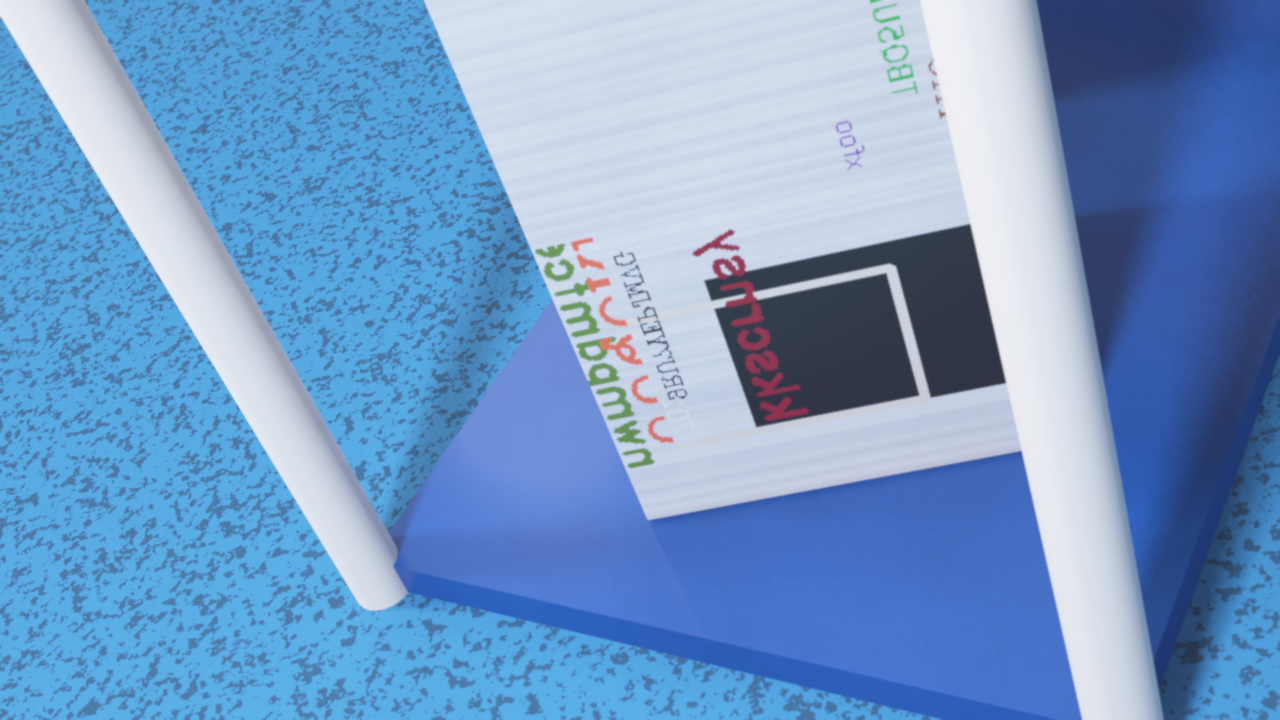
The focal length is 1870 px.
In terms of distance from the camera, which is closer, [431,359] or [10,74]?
[431,359]

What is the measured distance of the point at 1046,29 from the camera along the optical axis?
1.423ft

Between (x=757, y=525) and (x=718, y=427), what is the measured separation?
0.022 meters

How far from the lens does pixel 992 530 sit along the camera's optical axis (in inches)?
13.00

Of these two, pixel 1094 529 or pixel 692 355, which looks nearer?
pixel 1094 529

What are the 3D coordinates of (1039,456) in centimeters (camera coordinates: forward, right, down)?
(24.4, 5.2, 1.3)

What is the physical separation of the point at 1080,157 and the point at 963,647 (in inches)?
5.11

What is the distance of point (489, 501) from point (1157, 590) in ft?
0.434

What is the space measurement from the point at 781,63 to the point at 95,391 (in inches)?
9.22

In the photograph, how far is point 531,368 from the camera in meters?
0.399

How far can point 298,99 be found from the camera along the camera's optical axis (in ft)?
1.729

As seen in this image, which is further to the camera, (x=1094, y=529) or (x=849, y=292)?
(x=849, y=292)

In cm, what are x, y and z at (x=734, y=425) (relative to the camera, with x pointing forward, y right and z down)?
(33.8, 1.7, 1.2)

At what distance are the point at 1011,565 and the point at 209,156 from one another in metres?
0.283

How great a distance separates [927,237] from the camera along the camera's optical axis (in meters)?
0.307

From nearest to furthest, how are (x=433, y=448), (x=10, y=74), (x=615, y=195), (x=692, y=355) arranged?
(x=615, y=195) → (x=692, y=355) → (x=433, y=448) → (x=10, y=74)

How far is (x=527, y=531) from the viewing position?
0.364m

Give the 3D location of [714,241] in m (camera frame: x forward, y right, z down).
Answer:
(0.309, 0.012, -0.020)

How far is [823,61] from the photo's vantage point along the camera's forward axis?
0.285m

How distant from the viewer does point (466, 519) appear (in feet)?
1.218

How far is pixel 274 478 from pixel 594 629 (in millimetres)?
98

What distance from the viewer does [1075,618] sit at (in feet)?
0.874

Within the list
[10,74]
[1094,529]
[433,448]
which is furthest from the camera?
[10,74]
